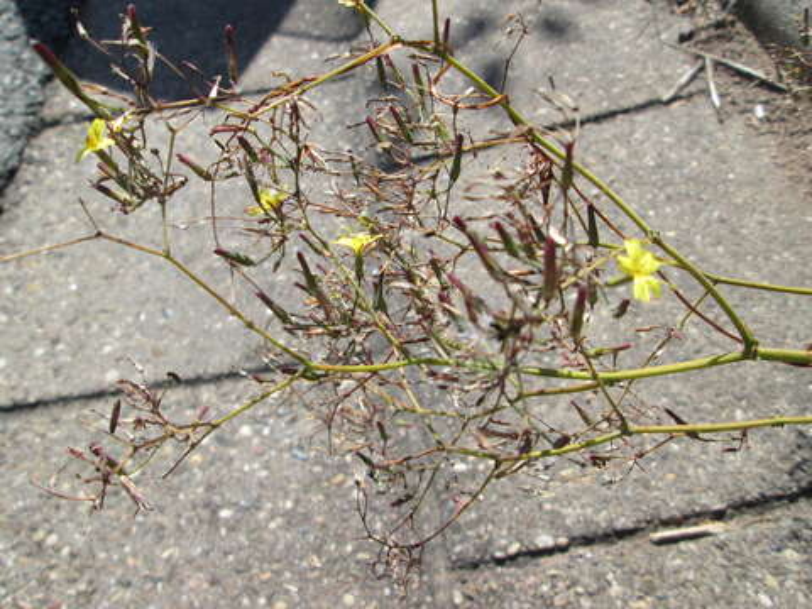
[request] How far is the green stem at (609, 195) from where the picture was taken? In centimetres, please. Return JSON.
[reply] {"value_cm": 28}
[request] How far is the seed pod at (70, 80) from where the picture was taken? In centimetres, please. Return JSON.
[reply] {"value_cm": 27}
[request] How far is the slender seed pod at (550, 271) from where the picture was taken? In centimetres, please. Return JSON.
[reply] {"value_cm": 25}
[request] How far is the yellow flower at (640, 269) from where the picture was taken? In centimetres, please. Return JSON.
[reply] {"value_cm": 26}
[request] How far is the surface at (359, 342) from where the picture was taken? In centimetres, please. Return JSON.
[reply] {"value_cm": 30}
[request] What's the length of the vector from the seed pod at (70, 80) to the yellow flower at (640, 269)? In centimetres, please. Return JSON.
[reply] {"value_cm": 12}
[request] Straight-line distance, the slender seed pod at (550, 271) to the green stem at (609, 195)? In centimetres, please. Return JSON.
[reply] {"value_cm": 4}
